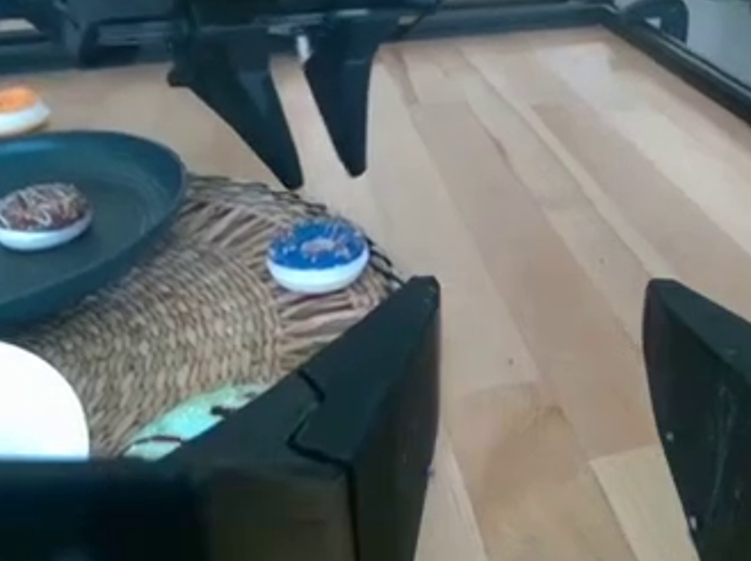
Input: How far would the fingers have to move in a straight line to touch the blue-purple sprinkled donut? Tell me briefly.
Output: Distance is 27.0 centimetres.
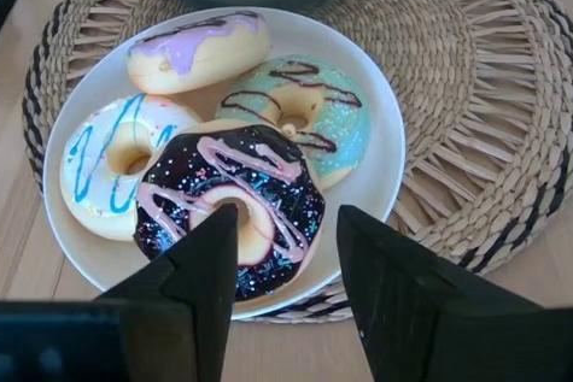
Input: How far would the fingers have to move in a straight line to touch the purple-iced donut at pixel 200,52? Tell me briefly.
Output: Distance is 12.5 centimetres.
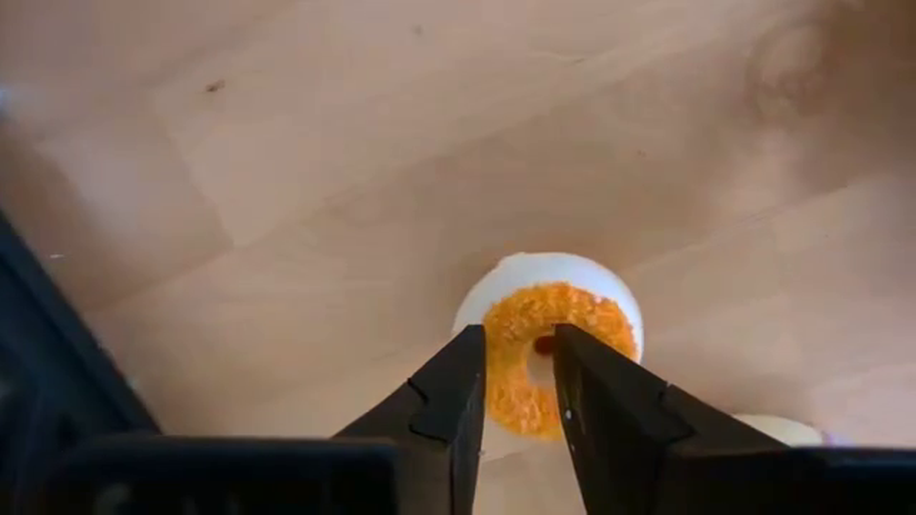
Input: How far would the fingers have to move in a straight line to touch the small orange-iced donut at pixel 551,351? Tell me briefly.
Output: Distance is 2.1 centimetres.
